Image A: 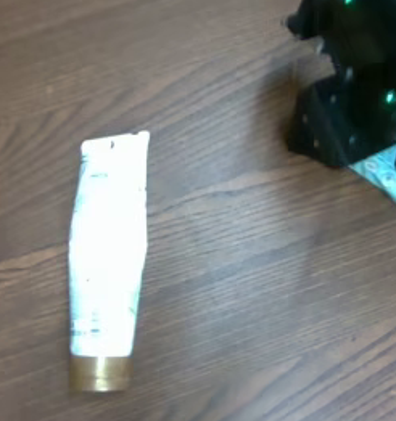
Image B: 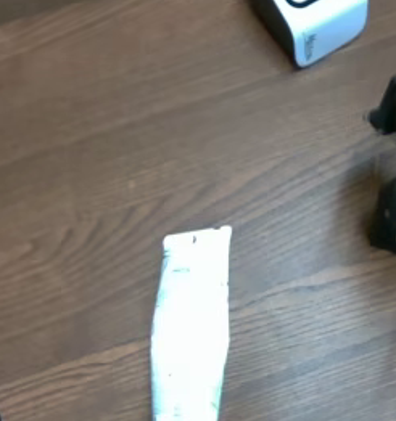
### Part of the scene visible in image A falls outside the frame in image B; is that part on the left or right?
Right.

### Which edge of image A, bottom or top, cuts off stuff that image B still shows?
Top.

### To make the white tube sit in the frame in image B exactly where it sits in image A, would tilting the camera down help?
Yes.

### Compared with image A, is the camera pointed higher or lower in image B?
Higher.

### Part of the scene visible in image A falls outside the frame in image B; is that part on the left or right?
Right.

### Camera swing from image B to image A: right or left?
Right.

